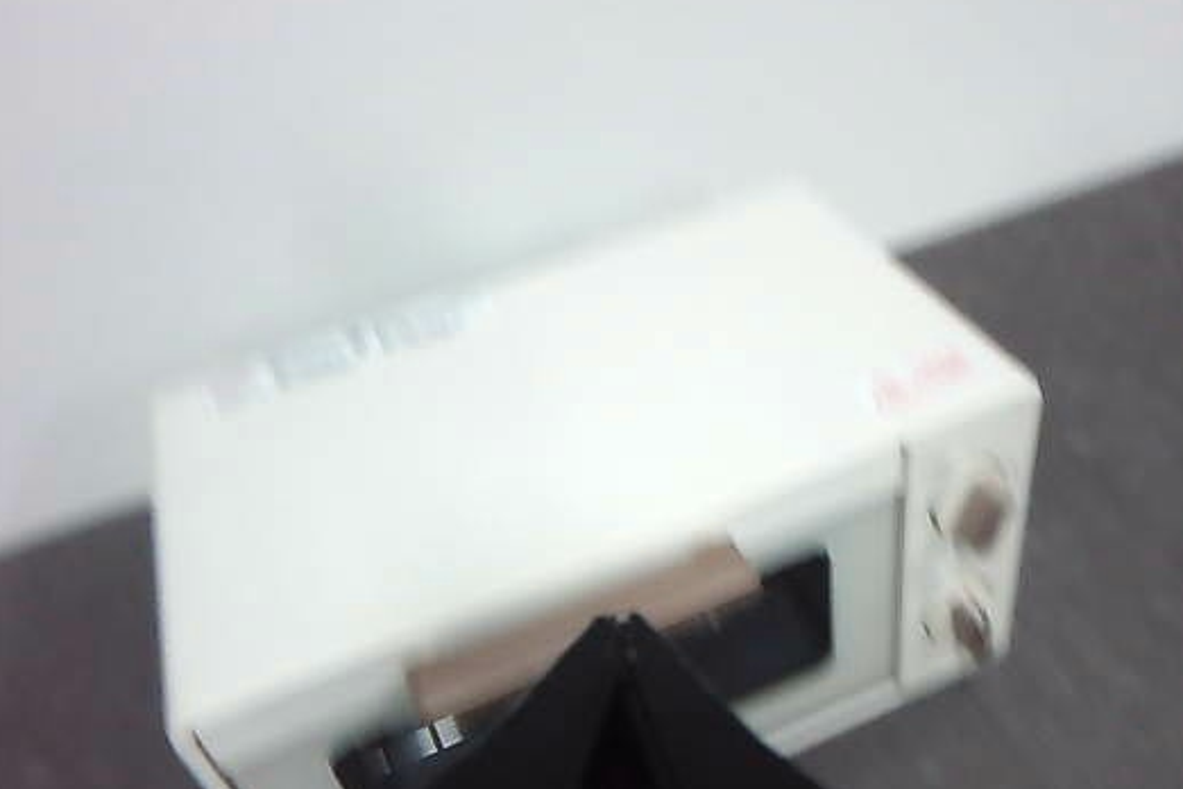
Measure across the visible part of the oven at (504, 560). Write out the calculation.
Actual size ~ 35.4 cm
Edge pixels: (164, 672), (1039, 385)
Apparent size = sqrt((1039 - 164)**2 + (672 - 385)**2) = 921 px
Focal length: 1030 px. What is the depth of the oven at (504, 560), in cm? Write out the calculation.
Depth = focal length * actual size / apparent size = 1030 * 35.4 / 921 = 39.6 cm
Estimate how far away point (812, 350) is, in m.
0.451
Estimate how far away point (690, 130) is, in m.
0.755
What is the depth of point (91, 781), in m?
0.603
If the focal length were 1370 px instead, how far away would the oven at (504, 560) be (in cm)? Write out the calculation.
Depth = focal length * actual size / apparent size = 1370 * 35.4 / 921 = 52.7 cm
